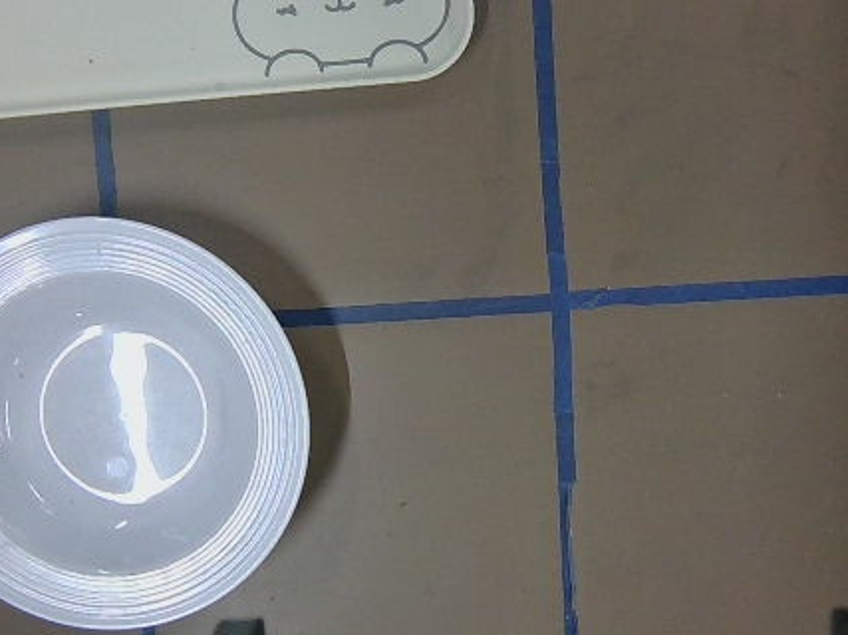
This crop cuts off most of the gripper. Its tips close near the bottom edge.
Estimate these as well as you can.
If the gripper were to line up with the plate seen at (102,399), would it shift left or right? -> Left!
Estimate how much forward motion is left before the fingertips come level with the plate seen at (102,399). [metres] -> Roughly 0.354 m.
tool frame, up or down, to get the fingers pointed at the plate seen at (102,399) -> Down.
